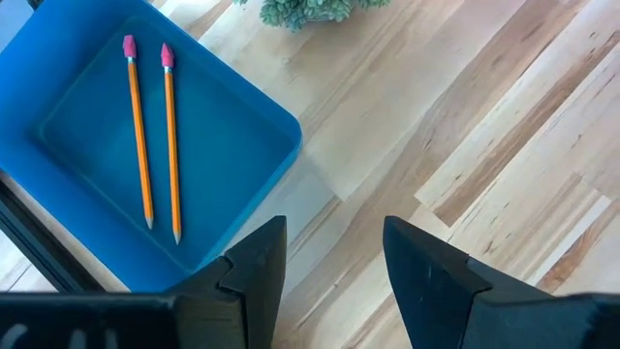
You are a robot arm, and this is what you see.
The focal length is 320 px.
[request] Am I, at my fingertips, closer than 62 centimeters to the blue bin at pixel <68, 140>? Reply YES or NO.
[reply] YES
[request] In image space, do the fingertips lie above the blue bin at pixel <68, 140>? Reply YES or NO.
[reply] NO
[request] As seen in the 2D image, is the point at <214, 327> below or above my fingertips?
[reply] below
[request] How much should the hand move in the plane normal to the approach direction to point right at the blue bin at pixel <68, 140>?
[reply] 27.1 centimeters to the left, then 2.1 centimeters down
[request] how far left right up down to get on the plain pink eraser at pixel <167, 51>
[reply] 16.0 centimeters to the left, then 6.7 centimeters up
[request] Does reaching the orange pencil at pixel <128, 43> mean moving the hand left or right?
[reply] left
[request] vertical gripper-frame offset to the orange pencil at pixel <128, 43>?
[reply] 7.6 centimeters up
